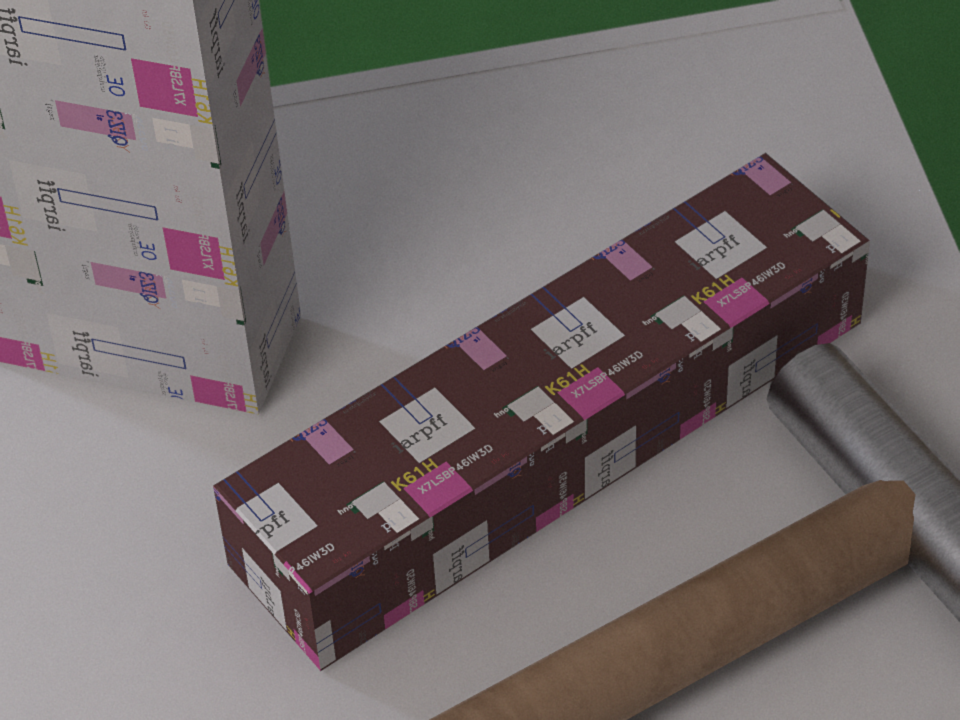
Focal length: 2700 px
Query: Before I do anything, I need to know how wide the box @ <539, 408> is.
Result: 5.9 centimeters
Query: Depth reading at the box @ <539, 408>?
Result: 75.0 centimeters
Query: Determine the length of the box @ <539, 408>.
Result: 20.4 centimeters
